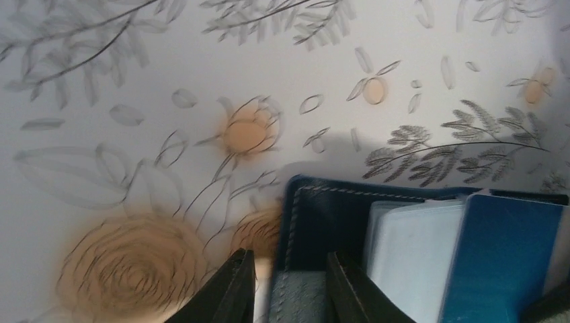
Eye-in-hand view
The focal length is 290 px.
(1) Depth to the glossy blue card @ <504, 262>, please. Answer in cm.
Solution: 11.2 centimeters.
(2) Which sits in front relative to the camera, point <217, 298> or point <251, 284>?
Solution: Point <217, 298>.
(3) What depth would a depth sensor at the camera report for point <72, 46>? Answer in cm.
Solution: 7.1 centimeters.
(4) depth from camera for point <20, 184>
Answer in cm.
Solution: 7.2 centimeters.
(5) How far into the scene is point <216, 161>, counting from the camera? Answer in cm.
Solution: 8.8 centimeters.
